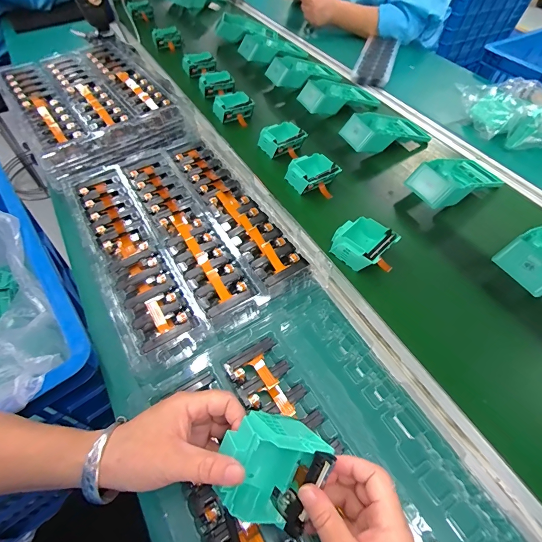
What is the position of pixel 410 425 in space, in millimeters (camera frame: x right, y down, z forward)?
(149, 164, 345)

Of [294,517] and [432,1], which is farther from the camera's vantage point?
[432,1]

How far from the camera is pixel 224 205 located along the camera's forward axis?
1.658 ft

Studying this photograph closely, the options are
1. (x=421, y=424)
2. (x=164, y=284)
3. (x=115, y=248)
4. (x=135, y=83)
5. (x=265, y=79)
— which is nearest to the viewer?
(x=421, y=424)

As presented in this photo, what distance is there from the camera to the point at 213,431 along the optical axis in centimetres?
30.2

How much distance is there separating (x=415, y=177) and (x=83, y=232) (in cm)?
54.7

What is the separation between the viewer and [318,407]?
1.150ft

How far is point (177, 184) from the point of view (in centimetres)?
53.7

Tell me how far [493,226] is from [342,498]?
50.2 cm

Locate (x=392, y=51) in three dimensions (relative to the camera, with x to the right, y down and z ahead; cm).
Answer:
(35.1, -63.7, 93.9)

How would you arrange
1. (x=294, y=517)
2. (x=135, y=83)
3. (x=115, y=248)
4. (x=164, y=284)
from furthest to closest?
1. (x=135, y=83)
2. (x=115, y=248)
3. (x=164, y=284)
4. (x=294, y=517)

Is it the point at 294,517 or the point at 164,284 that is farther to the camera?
the point at 164,284

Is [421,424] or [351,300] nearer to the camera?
[421,424]

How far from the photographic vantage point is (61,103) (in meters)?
0.610

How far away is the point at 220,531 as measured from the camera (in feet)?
0.958

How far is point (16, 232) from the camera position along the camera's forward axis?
43.2 cm

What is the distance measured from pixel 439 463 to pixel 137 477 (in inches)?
11.54

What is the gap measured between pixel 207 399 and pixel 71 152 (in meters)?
0.492

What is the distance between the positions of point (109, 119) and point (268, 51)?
549 mm

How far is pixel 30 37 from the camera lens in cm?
105.8

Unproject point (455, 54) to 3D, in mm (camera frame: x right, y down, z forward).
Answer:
(1050, -1233, 1841)

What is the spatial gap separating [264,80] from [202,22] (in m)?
0.543

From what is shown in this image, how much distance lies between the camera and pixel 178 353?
37.9 centimetres
